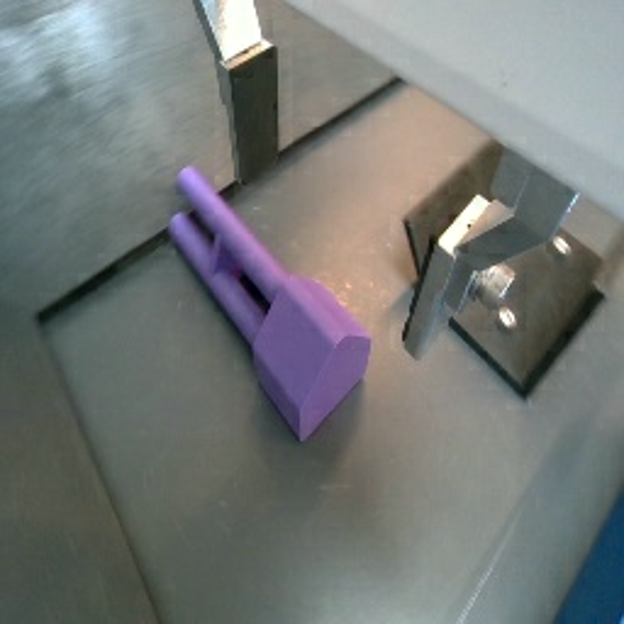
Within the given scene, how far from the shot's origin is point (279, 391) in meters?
0.202

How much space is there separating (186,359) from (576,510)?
8.87 inches

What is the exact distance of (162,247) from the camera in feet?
0.900

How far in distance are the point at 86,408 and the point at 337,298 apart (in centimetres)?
16.0

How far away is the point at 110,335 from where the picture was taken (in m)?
0.239

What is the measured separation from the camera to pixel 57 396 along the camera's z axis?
0.205 metres

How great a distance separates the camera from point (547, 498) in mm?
201

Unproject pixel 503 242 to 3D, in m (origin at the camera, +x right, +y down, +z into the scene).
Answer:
(0.049, -0.013, 0.094)

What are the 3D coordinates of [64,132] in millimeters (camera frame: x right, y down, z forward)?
(-151, -86, 238)

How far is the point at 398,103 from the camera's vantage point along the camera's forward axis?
14.66 inches

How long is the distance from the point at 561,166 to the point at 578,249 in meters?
0.266

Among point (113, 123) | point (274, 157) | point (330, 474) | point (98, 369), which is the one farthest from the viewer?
point (113, 123)

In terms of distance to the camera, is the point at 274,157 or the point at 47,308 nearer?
the point at 274,157

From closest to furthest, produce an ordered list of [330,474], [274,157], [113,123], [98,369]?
1. [274,157]
2. [330,474]
3. [98,369]
4. [113,123]

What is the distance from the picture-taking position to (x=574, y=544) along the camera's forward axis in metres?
0.191

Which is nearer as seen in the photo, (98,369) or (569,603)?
(569,603)

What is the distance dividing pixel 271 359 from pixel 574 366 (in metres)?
0.193

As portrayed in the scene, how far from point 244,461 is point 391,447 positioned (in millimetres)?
81

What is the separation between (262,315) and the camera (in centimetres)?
22.9

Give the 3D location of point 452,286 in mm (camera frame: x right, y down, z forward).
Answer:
(41, -6, 107)

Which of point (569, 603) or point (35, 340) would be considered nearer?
point (569, 603)

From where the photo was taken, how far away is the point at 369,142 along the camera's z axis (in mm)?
341

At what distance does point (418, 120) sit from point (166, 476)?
0.314m
